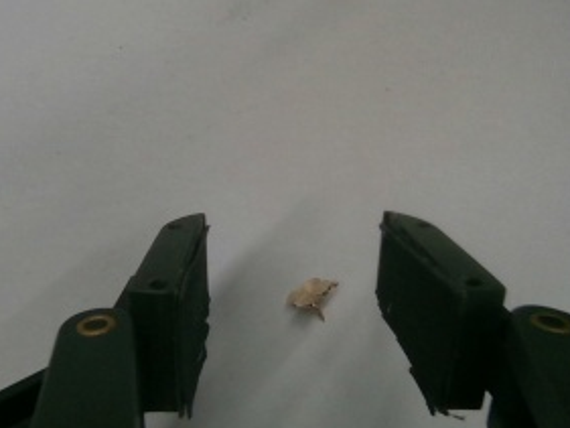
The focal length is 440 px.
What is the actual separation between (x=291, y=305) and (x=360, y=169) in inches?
2.17

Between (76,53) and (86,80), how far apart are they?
0.014m

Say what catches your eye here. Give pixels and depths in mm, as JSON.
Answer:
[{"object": "tiny beige scrap", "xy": [315, 293], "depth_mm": 131}]

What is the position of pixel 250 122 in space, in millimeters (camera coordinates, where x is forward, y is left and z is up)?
(158, 13, 33)

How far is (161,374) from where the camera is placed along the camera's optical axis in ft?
0.234

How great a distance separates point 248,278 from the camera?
131 millimetres

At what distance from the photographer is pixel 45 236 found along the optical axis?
0.416 ft

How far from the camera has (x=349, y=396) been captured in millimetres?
120

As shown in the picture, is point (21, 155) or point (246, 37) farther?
point (246, 37)

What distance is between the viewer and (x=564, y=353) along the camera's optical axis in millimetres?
64

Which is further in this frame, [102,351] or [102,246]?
[102,246]

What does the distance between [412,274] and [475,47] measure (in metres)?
0.145

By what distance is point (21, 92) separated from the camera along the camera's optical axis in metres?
0.149

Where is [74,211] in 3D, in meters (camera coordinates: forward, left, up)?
(0.132, 0.066, 0.001)

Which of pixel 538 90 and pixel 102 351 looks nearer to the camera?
pixel 102 351

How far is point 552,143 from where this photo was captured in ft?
0.571

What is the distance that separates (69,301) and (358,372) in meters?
0.084

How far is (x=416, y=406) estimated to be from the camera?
12.2cm
